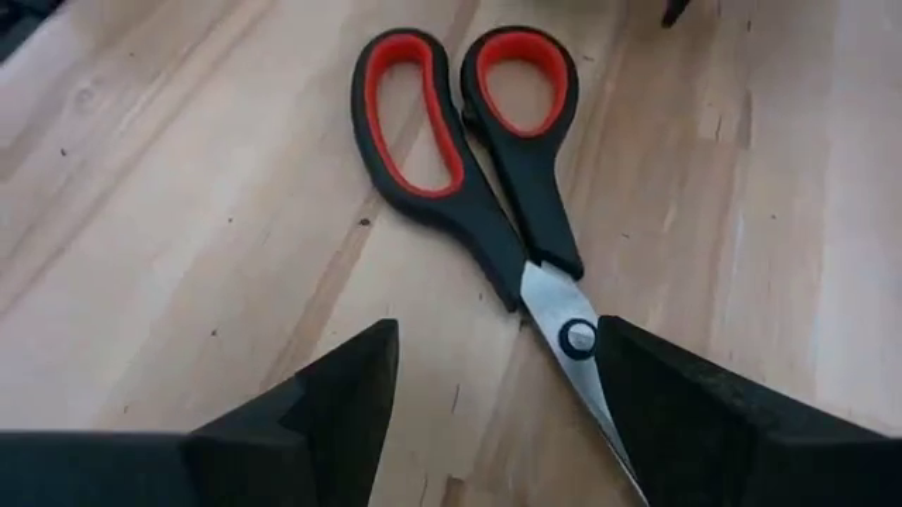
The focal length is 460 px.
What do the fingertips have to move, sideways, up/down and forward/back, to reach the outer black handle seen at (524,148)?
Right by 1.1 centimeters; up by 3.8 centimeters; forward by 4.6 centimeters.
